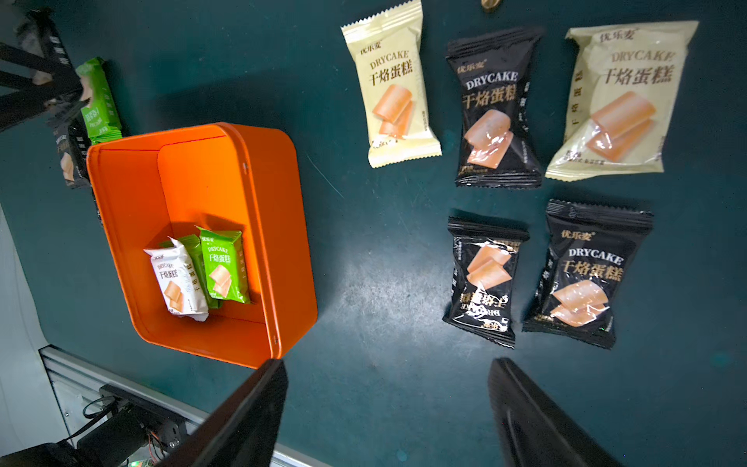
To separate the black cookie packet at pixel 597,236 from the white packet at pixel 185,300 by inserting the gripper between them, on which side of the white packet at pixel 185,300 does it enter in the image, right or left?
right
If the gripper slid straight sideways into the white packet at pixel 185,300, which side of the white packet at pixel 185,300, as the camera sees it, would take the hit, right or left?
right
A time-of-flight sensor at the camera times light round trips. Which gives the shorter round trip: the white packet at pixel 185,300 or the black cookie packet at pixel 597,236?
the black cookie packet
